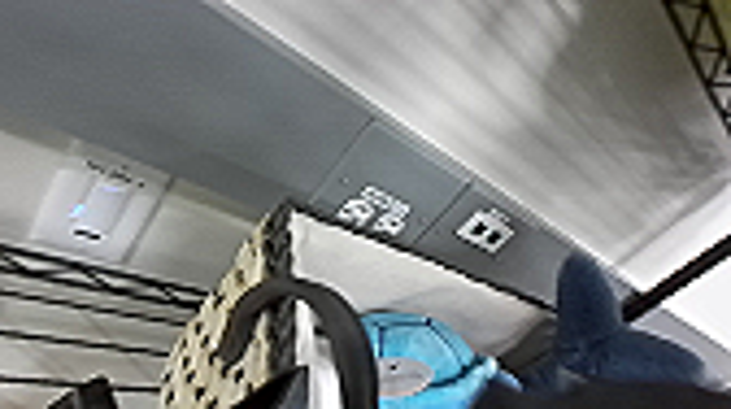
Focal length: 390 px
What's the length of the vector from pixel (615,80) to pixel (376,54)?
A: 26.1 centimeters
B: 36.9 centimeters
A
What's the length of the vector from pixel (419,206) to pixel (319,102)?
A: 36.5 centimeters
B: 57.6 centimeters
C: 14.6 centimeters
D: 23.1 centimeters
C
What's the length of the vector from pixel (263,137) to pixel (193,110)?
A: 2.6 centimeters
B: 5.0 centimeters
B
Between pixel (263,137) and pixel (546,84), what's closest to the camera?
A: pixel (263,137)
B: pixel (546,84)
A
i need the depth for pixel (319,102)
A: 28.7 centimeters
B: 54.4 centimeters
A
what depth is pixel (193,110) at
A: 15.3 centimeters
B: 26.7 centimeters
B
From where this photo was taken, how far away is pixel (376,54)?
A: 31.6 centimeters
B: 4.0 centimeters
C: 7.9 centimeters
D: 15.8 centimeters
A
